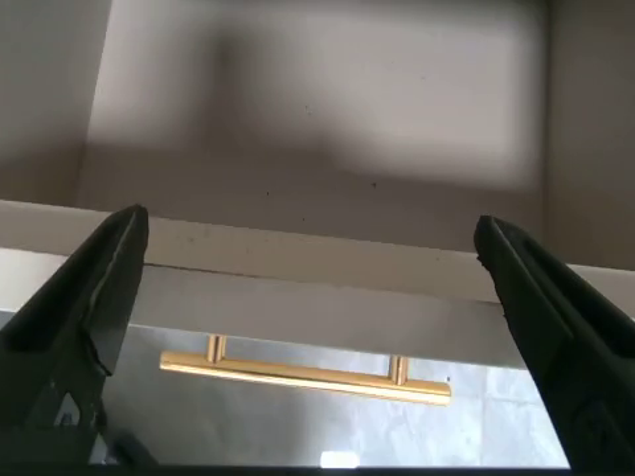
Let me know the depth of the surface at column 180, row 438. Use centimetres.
Roughly 59.3 centimetres.
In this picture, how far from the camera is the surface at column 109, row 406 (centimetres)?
58.7 centimetres or so.
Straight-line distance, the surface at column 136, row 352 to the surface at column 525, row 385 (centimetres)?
Approximately 55.1 centimetres.
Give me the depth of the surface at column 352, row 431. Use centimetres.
It's about 60.5 centimetres away.
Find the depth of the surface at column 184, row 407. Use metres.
About 0.597 metres from the camera.
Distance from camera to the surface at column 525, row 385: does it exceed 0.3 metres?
Yes
